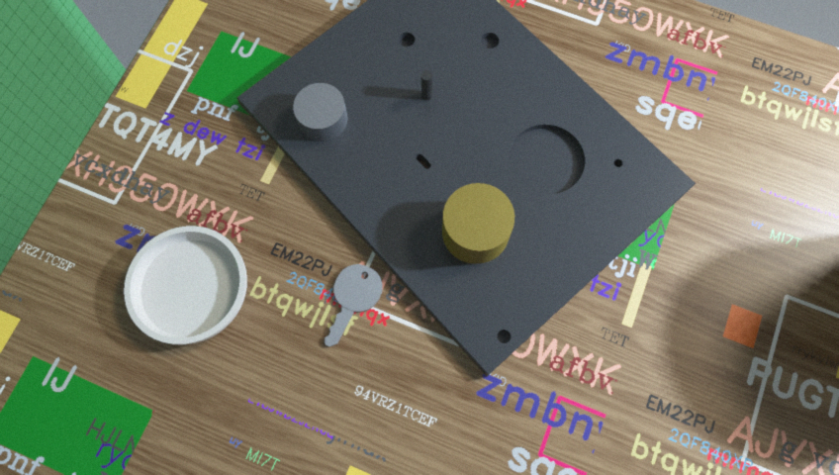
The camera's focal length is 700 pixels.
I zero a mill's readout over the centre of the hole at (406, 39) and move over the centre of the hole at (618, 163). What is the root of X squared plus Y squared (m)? 0.14 m
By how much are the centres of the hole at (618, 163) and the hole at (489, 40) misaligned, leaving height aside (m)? 0.10 m
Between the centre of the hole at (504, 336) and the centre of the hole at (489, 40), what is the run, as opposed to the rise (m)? 0.17 m
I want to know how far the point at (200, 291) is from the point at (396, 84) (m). 0.15 m
